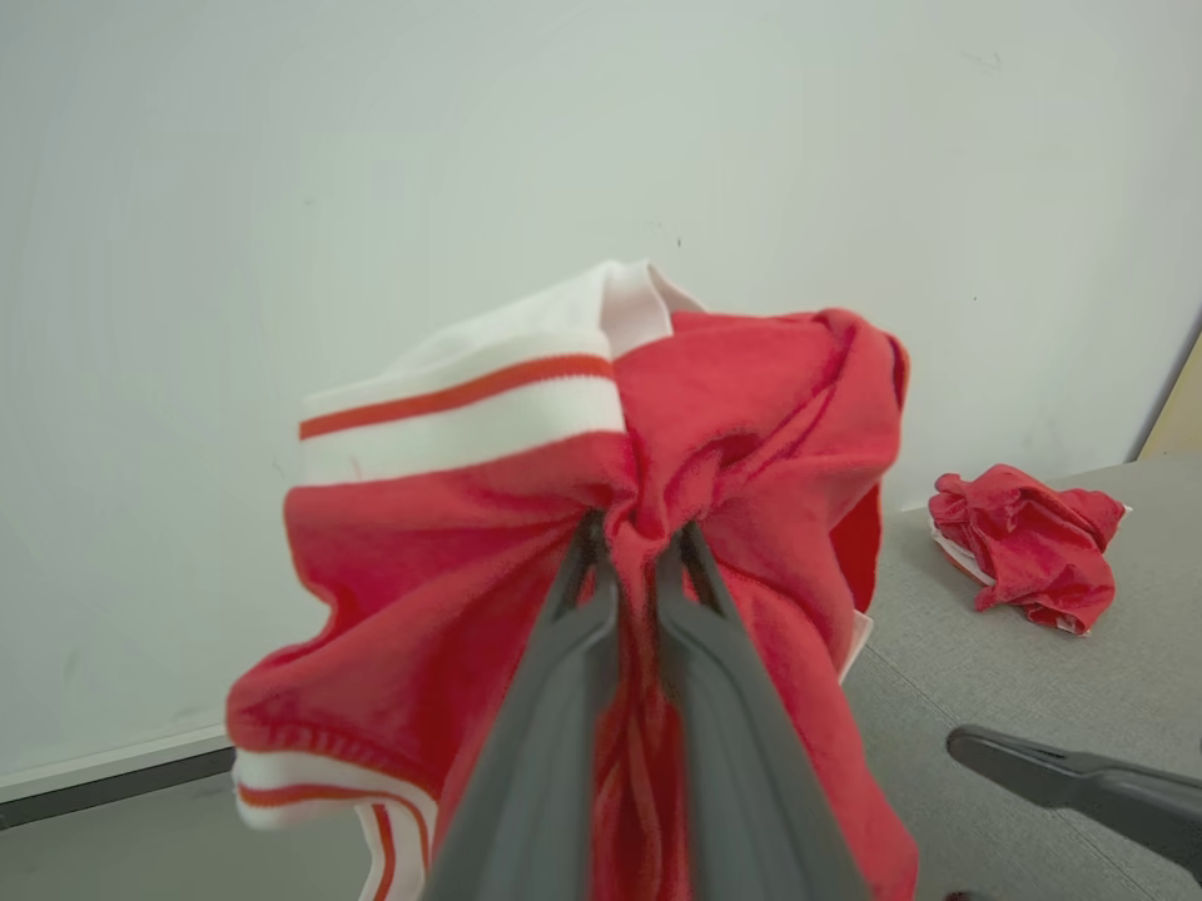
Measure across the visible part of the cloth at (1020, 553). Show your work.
Real size ~ 10.9 cm
Edge pixels: (1008, 604), (1037, 482)
Apparent size = sqrt((1037 - 1008)**2 + (604 - 482)**2) = 125 px
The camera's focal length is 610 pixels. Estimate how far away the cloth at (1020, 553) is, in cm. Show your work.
Depth = focal length * real size / apparent size = 610 * 10.9 / 125 = 53.2 cm
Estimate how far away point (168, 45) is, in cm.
41.9
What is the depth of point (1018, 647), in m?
0.502
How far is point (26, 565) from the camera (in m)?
0.514
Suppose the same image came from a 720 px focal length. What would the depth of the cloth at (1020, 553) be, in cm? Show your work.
Depth = focal length * real size / apparent size = 720 * 10.9 / 125 = 62.8 cm
